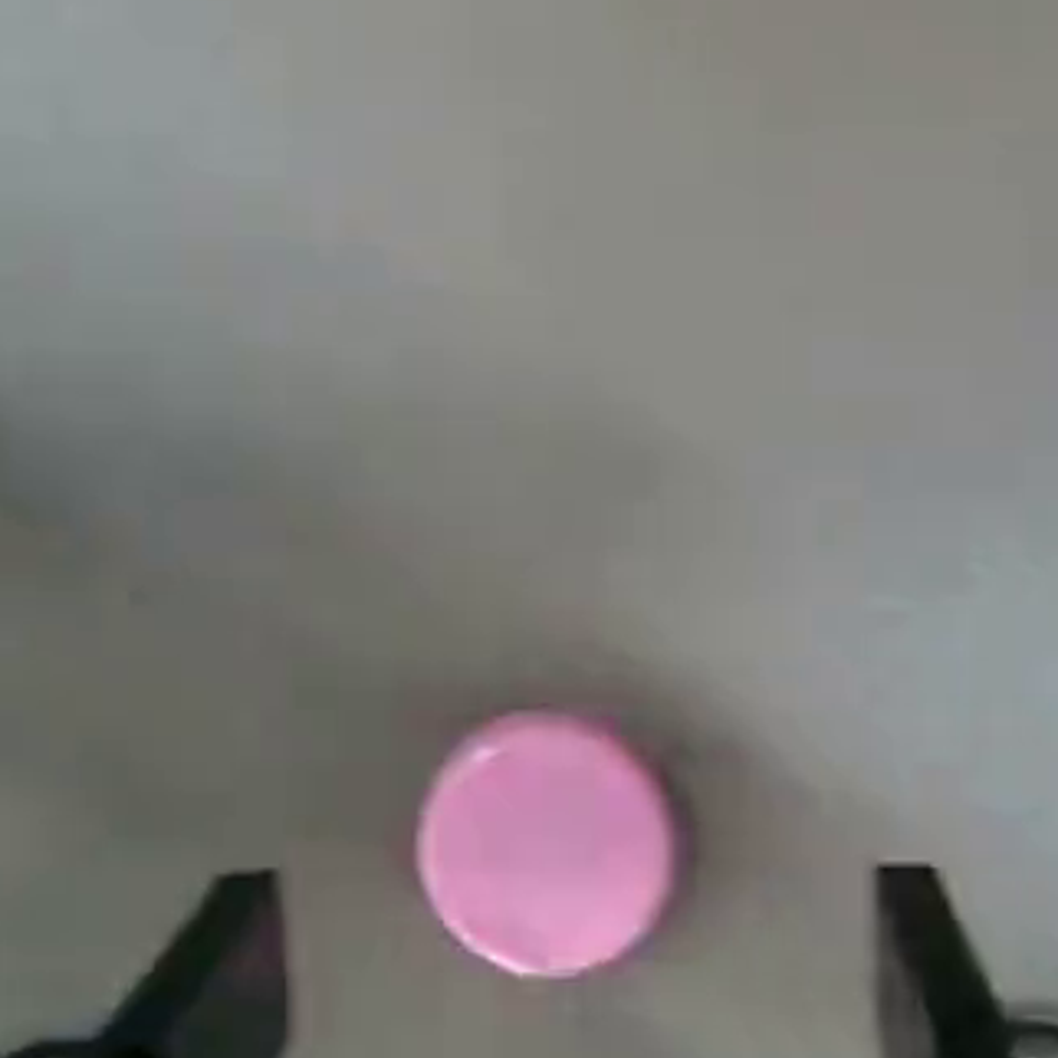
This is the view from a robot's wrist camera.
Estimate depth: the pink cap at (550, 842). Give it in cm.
20.6 centimetres.
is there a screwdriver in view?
No, there's no screwdriver in view.
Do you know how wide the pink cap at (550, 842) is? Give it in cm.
4.3 centimetres or so.
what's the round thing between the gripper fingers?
A pink disc, maybe a cap
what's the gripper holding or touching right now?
Nothing, it's open
